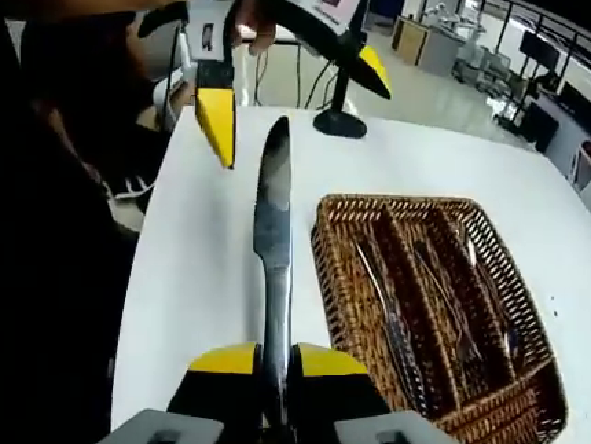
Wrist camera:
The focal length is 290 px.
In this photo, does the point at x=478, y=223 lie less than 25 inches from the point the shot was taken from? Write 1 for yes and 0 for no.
1
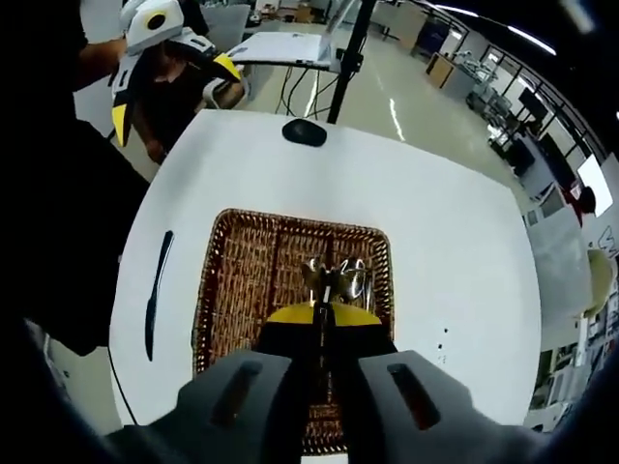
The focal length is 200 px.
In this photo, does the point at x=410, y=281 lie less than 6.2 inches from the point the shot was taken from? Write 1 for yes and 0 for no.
0
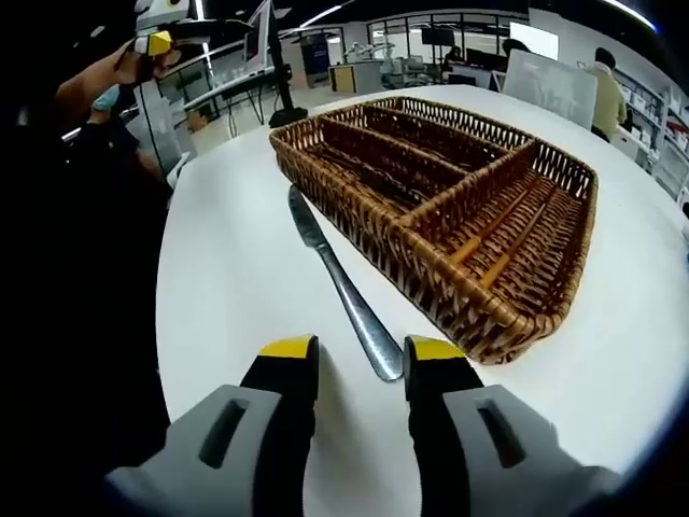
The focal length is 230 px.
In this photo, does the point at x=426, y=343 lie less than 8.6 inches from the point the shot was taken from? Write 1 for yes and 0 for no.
1
